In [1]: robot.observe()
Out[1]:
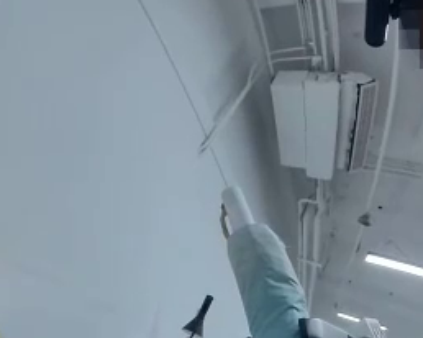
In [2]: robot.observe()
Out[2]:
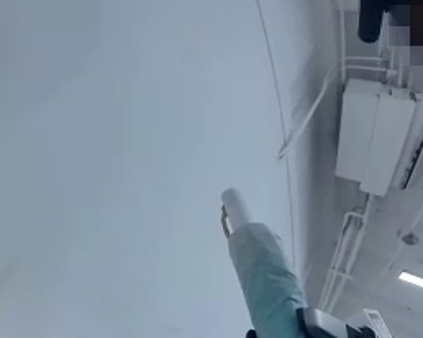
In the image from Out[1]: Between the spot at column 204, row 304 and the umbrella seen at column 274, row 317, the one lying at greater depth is the spot at column 204, row 304.
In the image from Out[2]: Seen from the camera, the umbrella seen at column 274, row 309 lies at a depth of 20 cm.
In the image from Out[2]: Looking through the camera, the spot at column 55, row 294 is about 43 cm away.
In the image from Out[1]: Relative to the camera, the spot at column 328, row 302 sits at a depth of 560 cm.
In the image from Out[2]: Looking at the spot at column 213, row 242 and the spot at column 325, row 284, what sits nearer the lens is the spot at column 213, row 242.
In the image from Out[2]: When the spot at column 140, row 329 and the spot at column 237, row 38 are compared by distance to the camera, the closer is the spot at column 140, row 329.
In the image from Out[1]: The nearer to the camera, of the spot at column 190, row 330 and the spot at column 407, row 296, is the spot at column 190, row 330.
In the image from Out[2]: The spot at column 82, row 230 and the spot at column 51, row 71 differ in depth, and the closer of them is the spot at column 51, row 71.
